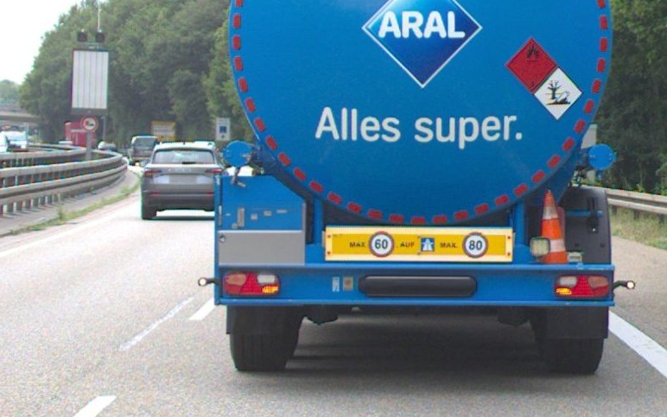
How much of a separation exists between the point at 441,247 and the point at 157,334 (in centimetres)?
645

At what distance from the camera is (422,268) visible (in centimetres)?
1728

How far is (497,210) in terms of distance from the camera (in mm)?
19705

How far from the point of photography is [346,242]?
17.0m

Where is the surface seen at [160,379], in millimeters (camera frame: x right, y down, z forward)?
(-1091, 1072, 18724)

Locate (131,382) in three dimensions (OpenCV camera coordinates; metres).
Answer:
(-1.27, 1.09, 18.77)

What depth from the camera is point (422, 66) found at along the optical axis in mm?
17416

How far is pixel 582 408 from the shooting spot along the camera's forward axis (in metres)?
17.1

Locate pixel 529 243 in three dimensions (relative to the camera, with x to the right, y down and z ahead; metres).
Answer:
(1.15, 0.21, 17.31)

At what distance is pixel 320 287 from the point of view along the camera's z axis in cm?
1737

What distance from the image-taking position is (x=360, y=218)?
18.2 metres

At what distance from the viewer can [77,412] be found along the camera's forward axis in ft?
54.4

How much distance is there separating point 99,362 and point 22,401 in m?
3.07

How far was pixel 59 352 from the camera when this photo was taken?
69.4ft
